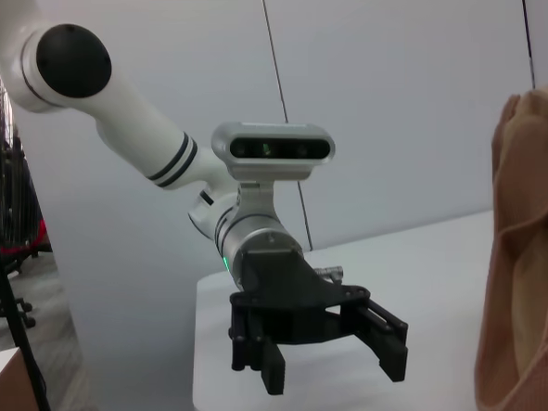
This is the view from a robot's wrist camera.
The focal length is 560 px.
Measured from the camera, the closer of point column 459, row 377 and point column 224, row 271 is point column 459, row 377.
